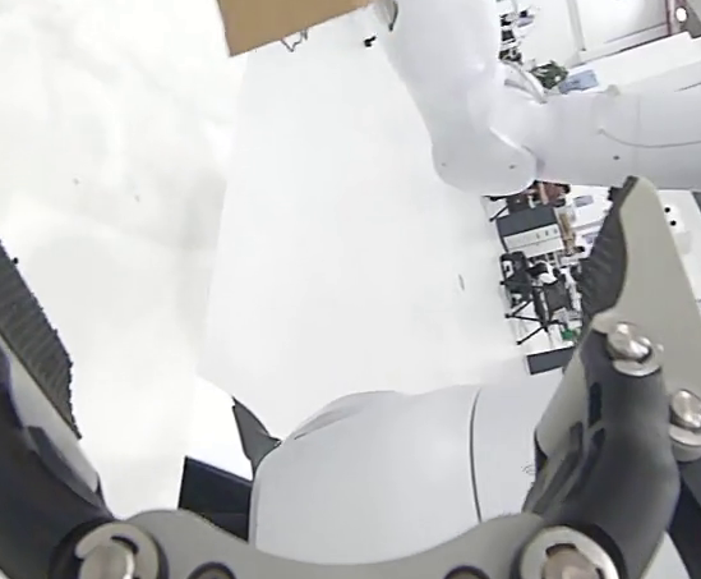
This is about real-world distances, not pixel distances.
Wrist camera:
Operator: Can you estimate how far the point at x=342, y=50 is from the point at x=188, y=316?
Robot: 352.5 centimeters
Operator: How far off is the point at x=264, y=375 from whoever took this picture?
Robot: 208.9 centimeters
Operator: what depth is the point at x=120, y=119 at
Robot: 40.5 centimeters
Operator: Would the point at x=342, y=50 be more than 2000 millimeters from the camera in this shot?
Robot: Yep
